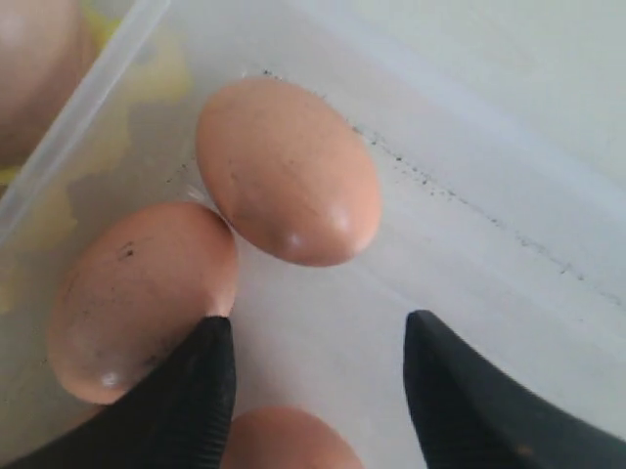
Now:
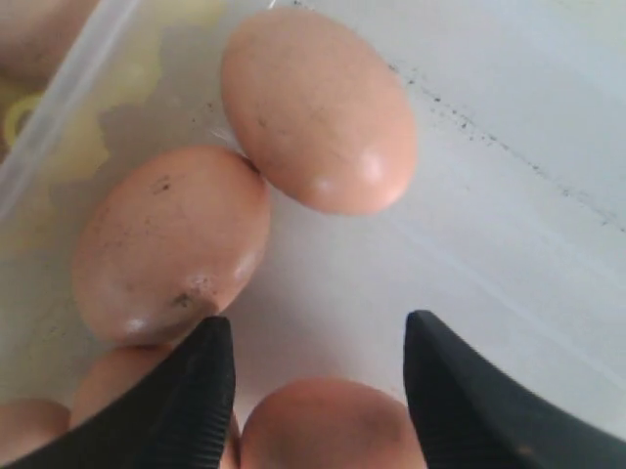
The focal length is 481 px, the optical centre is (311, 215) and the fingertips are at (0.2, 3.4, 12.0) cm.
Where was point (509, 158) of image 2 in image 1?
[468, 211]
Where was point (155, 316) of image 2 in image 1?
[127, 375]
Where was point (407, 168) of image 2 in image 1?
[374, 220]
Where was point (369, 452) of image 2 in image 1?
out of view
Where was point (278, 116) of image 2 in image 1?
[251, 171]
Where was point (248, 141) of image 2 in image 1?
[221, 195]
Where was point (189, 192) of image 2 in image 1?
[164, 247]
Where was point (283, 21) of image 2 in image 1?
[254, 88]
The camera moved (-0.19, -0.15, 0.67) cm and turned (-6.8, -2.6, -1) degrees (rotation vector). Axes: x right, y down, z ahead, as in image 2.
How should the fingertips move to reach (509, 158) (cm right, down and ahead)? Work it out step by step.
In image 1: (468, 211)
Lens distortion: small, but the parallax is too slight for a reliable depth
Estimated depth ~ 14.9 cm
Right of the camera = (x - centre x) * depth / focal length = (509 - 311) * 14.9 / 481 = 6.1 cm
Down from the camera = (y - centre y) * depth / focal length = (158 - 215) * 14.9 / 481 = -1.8 cm
From the fingertips = (right, down, depth) - fingertips = (6.1, -1.8, 14.9) - (0.2, 3.4, 12.0) = (5.9, -5.2, 2.9) cm
Between the fingers? no
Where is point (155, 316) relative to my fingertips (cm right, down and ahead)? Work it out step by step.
In image 1: (127, 375)
Lens distortion: small
With the camera's turn undone = (127, 375) rotated by (6.8, 2.6, 1) degrees = (155, 309)
Disparity in y = 309 - 316 = -7 px, too small to triangulate
Estimated depth ~ 11.4 cm
Right of the camera = (x - centre x) * depth / focal length = (155 - 311) * 11.4 / 481 = -3.7 cm
Down from the camera = (y - centre y) * depth / focal length = (316 - 215) * 11.4 / 481 = 2.4 cm
From the fingertips = (right, down, depth) - fingertips = (-3.7, 2.4, 11.4) - (0.2, 3.4, 12.0) = (-3.9, -1.0, -0.6) cm
Between the fingers? maybe
